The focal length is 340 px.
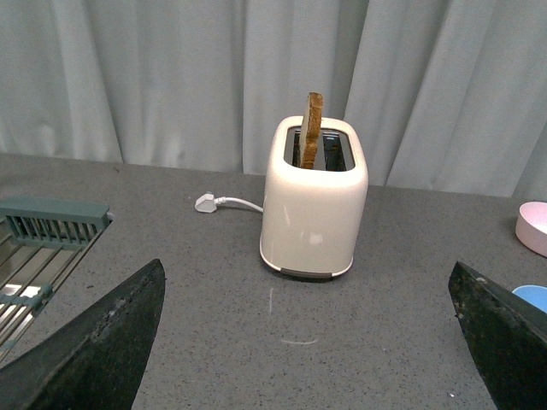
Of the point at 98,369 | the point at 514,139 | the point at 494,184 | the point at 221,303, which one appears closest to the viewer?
the point at 98,369

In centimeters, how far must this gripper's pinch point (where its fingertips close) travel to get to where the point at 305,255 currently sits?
35.1

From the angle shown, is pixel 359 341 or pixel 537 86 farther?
pixel 537 86

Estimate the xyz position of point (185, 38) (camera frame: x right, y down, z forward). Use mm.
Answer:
(-155, -306, 604)

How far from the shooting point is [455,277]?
0.10 meters

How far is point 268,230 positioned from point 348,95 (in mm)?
340

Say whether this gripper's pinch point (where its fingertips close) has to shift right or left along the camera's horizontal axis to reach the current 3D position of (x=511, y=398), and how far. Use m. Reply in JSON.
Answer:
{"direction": "right", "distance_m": 0.046}

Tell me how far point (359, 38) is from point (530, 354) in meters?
0.62

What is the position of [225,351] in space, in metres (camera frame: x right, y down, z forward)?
(-0.055, 0.161, 0.388)

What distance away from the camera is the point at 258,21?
57.3 cm

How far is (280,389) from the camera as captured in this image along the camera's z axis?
353mm

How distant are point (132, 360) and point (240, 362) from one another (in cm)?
32.4

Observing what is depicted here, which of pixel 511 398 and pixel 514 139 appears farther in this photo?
pixel 514 139

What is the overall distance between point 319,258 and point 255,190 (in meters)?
0.28

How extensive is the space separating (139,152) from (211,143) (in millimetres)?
172

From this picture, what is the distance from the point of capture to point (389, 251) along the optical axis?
55.1 cm

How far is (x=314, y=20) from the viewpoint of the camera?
1.846 ft

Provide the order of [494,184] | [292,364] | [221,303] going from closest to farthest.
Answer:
[292,364]
[221,303]
[494,184]

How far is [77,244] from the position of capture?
0.61m

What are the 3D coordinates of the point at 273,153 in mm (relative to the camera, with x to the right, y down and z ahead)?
(1, -73, 442)

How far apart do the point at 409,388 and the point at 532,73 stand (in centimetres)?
55.3

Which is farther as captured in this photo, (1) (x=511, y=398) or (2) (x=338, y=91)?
(2) (x=338, y=91)

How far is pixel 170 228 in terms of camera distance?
575 millimetres

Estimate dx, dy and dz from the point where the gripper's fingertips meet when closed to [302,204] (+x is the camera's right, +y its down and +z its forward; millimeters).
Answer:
(27, -28, 306)

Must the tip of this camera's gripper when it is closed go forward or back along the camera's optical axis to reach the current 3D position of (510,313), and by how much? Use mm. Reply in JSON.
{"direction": "back", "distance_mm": 26}

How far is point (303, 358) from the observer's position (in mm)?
386

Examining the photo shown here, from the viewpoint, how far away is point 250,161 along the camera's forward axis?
72.9 cm
